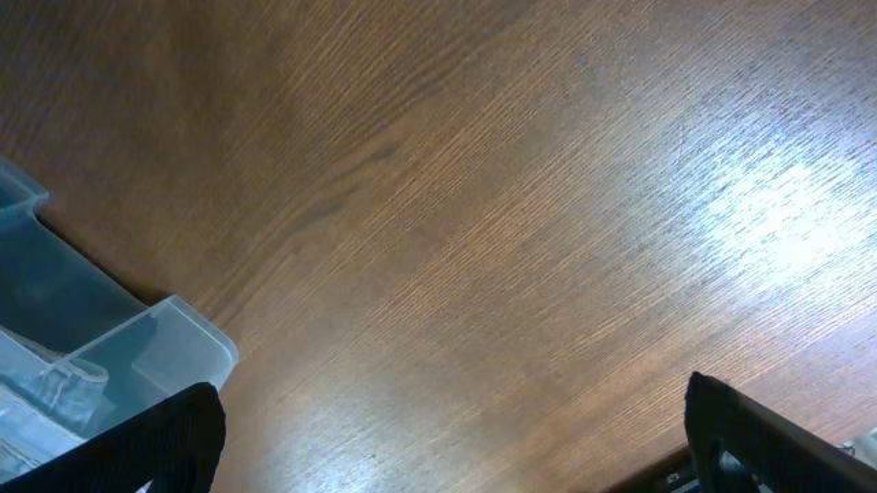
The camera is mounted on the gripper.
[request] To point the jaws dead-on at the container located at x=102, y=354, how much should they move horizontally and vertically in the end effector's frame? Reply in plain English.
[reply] Shift 8 inches left and 4 inches down.
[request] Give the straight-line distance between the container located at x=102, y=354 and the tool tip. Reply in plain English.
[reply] roughly 11 inches
